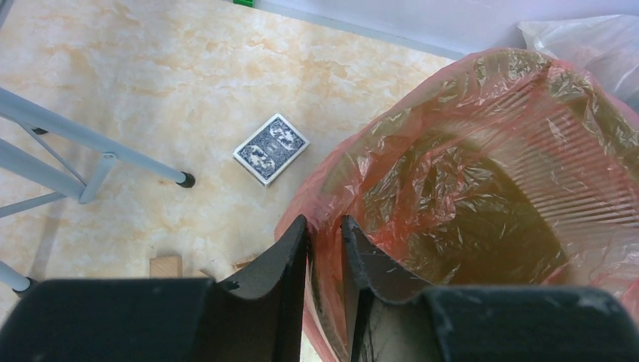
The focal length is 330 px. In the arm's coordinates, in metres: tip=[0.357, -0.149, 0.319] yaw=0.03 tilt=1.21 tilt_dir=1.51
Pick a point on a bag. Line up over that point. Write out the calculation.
Bag: at (482, 181)
Spot straight below the gripper: (324, 223)
Offset right in the image: about 0.159 m
Offset up in the image: about 0.059 m
Image right, in the arm's axes = (cos(yaw), sin(yaw)) = (cos(0.03), sin(0.03)) = (1.000, 0.030)
Image up, in the arm's axes = (-sin(yaw), cos(yaw)) = (-0.030, 1.000)
Move = offset right * image right + offset up * image up = 0.159 * (1.000, 0.030) + 0.059 * (-0.030, 1.000) = (0.157, 0.064) m
Goal = tip + move = (0.357, -0.149) + (0.157, 0.064) = (0.514, -0.085) m
Distance to move = sqrt(0.157^2 + 0.064^2) = 0.170 m
Lined up before the move (within 0.02 m)? 0.170 >= 0.02, so no
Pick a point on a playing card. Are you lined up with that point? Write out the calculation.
Playing card: at (267, 152)
Spot straight below the gripper: (324, 223)
Offset right in the image: about -0.010 m
Offset up in the image: about 0.151 m
Image right, in the arm's axes = (cos(yaw), sin(yaw)) = (cos(0.03), sin(0.03)) = (1.000, 0.030)
Image up, in the arm's axes = (-sin(yaw), cos(yaw)) = (-0.030, 1.000)
Move = offset right * image right + offset up * image up = -0.010 * (1.000, 0.030) + 0.151 * (-0.030, 1.000) = (-0.015, 0.151) m
Goal = tip + move = (0.357, -0.149) + (-0.015, 0.151) = (0.342, 0.002) m
Distance to move = sqrt((-0.015)^2 + 0.151^2) = 0.152 m
Lined up (within 0.02 m)? 0.152 >= 0.02, so no
